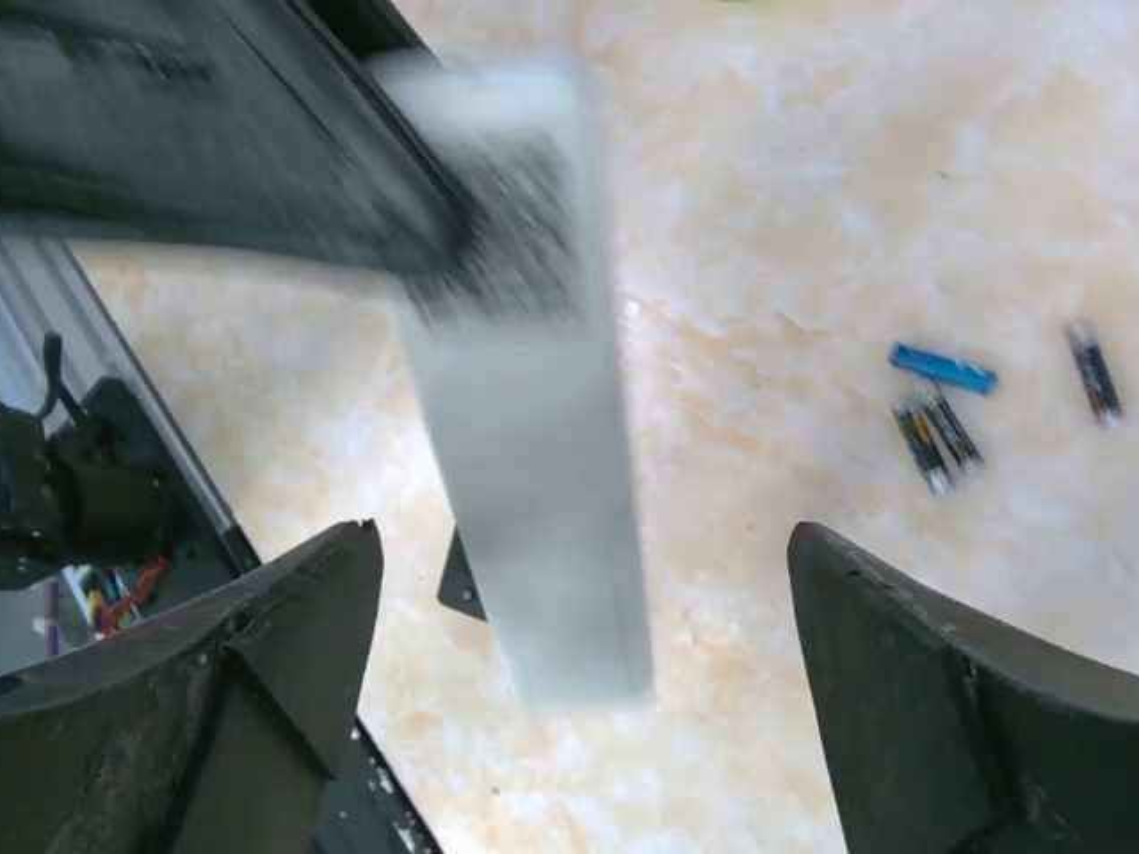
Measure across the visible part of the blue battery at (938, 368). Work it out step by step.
Physical span: about 4.4 cm
Endpoints: (890, 354), (996, 385)
Apparent span = sqrt((996 - 890)^2 + (385 - 354)^2) = 110 px
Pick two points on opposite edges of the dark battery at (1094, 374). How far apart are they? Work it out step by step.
Physical span: about 4.5 cm
Endpoints: (1076, 322), (1112, 426)
Apparent span = sqrt((1112 - 1076)^2 + (426 - 322)^2) = 110 px
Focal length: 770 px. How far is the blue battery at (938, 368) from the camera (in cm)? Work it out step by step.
Depth = focal length * physical span / apparent span = 770 * 4.4 / 110 = 30.8 cm
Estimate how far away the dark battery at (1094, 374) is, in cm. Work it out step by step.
Depth = focal length * physical span / apparent span = 770 * 4.5 / 110 = 31.5 cm
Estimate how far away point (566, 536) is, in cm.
14.2
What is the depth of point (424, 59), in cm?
11.0
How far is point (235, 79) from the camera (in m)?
0.087
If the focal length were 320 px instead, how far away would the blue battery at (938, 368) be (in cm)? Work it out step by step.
Depth = focal length * physical span / apparent span = 320 * 4.4 / 110 = 12.8 cm
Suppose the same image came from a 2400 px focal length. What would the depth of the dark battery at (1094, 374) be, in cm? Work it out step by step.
Depth = focal length * physical span / apparent span = 2400 * 4.5 / 110 = 98.2 cm
